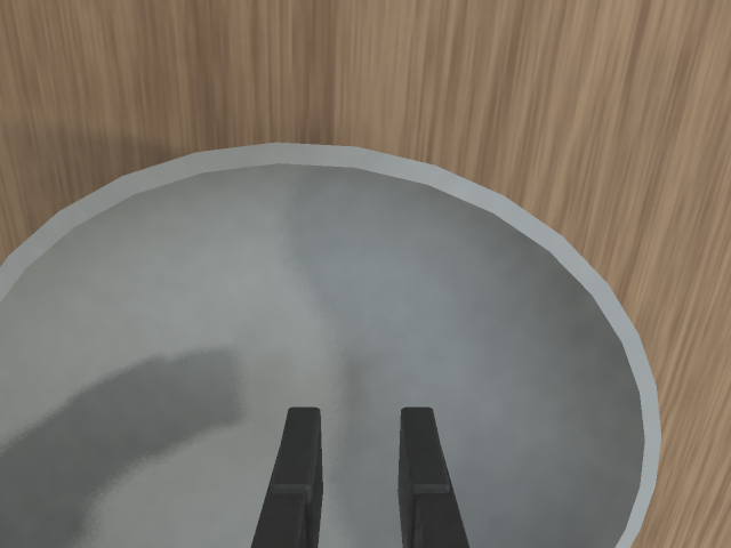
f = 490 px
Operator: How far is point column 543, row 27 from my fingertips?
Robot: 100 millimetres.
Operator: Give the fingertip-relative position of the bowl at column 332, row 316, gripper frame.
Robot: Left: 7 millimetres; up: 15 millimetres; forward: 33 millimetres.
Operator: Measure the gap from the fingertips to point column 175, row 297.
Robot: 57 millimetres.
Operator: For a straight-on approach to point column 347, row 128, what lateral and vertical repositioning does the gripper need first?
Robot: Left: 3 millimetres; up: 62 millimetres.
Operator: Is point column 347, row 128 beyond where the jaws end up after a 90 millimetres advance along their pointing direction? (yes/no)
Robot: No.
